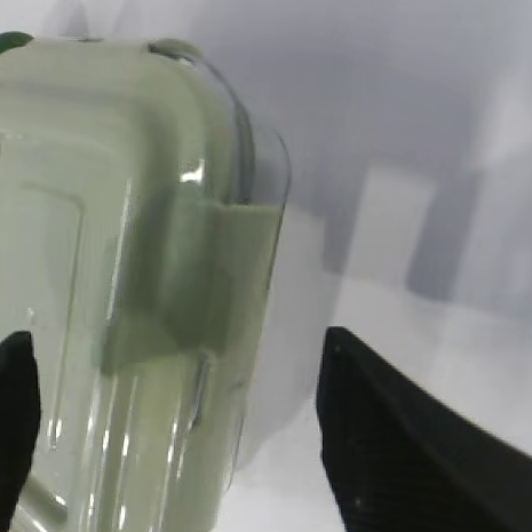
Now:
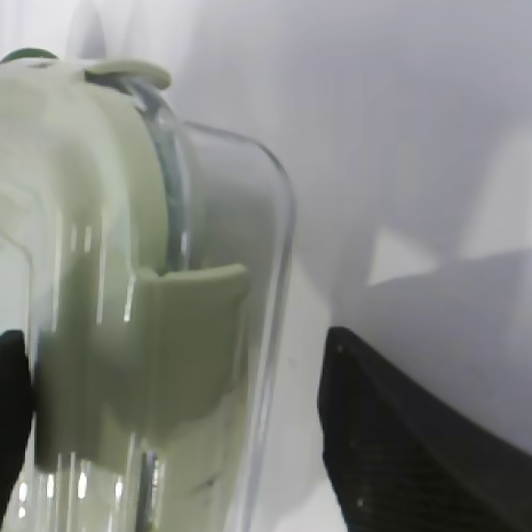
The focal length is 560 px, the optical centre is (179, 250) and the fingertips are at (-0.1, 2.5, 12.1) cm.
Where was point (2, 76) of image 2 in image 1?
[42, 49]
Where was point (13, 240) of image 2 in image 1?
[58, 192]
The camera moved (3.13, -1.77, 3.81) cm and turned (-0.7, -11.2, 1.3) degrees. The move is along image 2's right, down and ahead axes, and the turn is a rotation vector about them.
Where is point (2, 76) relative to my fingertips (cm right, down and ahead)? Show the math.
In image 1: (42, 49)
Lens distortion: small
Corrected for the turn = (42, 49) rotated by (0.7, 11.2, -1.3) degrees = (149, 49)
Disparity in x = 149 − 2 = 147 px
Pixels from centre = 149 − 179 = -30 px
Depth = (focal length × move right − pixels from centre × move ahead) / disparity = (560 × 3.13 − (-30) × 3.81) / 147 = (1752.8 − (-114.3)) / 147 = 1867.1 / 147 = 12.7 cm
Right of the camera = (x − centre x) × depth / focal length = (2 − 179) × 12.7 / 560 = -4.0 cm
Down from the camera = (y − centre y) × depth / focal length = (76 − 250) × 12.7 / 560 = -3.9 cm
From the fingertips = (right, down, depth) − fingertips = (-4.0, -3.9, 12.7) − (-0.1, 2.5, 12.1) = (-3.9, -6.4, 0.6) cm
If I closed now, would that point be between the fingertips? no
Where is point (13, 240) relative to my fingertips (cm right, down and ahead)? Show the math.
In image 1: (58, 192)
Lens distortion: small
Corrected for the turn = (58, 192) rotated by (0.7, 11.2, -1.3) degrees = (168, 188)
Disparity in x = 168 − 13 = 155 px
Pixels from centre = 168 − 179 = -11 px
Depth = (focal length × move right − pixels from centre × move ahead) / disparity = (560 × 3.13 − (-11) × 3.81) / 155 = (1752.8 − (-41.91)) / 155 = 1794.71 / 155 = 11.6 cm
Right of the camera = (x − centre x) × depth / focal length = (13 − 179) × 11.6 / 560 = -3.4 cm
Down from the camera = (y − centre y) × depth / focal length = (240 − 250) × 11.6 / 560 = -0.2 cm
From the fingertips = (right, down, depth) − fingertips = (-3.4, -0.2, 11.6) − (-0.1, 2.5, 12.1) = (-3.3, -2.7, -0.5) cm
If I closed now, would that point be between the fingertips? no
